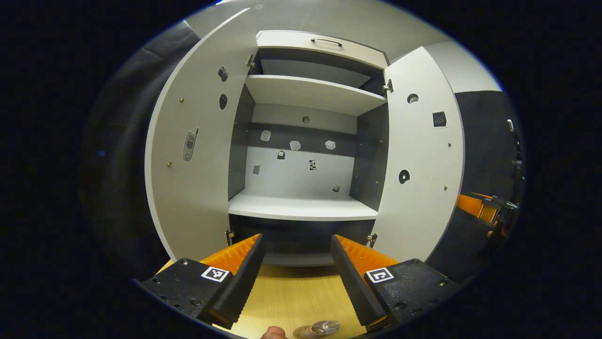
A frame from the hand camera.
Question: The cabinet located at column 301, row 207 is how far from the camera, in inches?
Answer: about 17in

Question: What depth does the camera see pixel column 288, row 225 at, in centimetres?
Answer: about 60cm

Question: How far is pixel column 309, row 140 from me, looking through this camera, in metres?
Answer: about 0.64m

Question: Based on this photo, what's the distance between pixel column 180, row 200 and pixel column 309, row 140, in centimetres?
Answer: about 56cm

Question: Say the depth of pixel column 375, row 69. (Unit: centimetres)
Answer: about 40cm

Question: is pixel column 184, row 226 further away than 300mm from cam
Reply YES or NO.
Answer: NO

